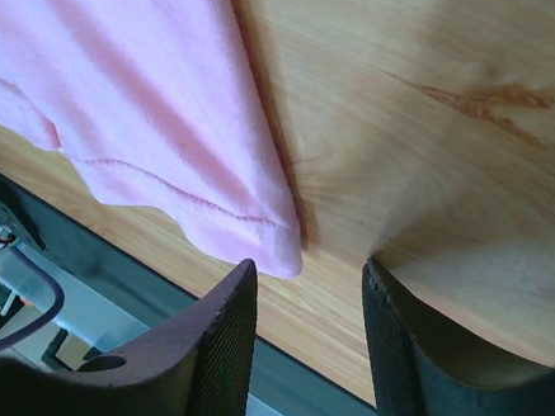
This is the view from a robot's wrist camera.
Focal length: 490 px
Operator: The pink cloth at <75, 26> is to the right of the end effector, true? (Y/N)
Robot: N
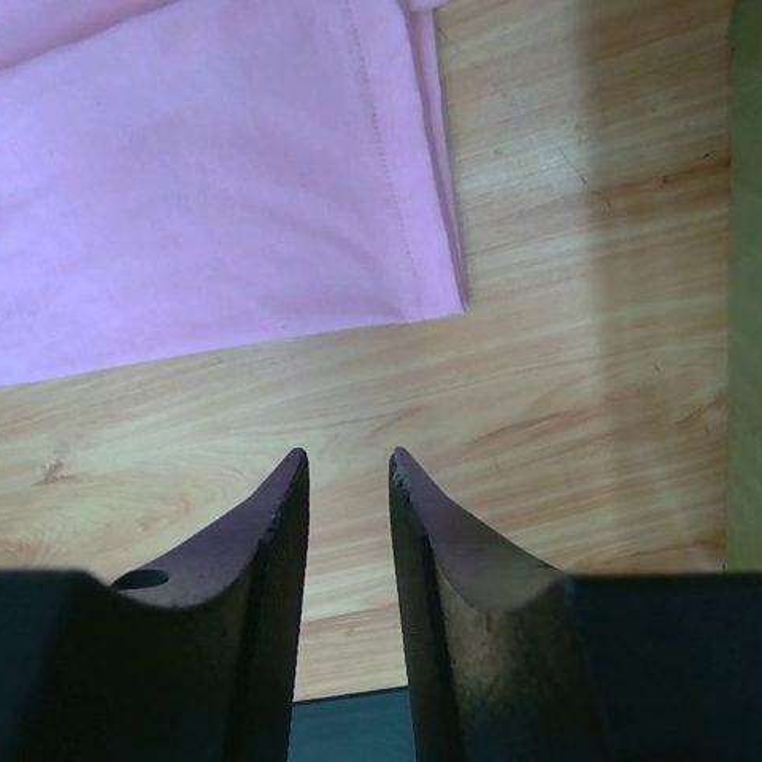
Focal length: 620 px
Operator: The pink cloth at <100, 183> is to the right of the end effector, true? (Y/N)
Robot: N
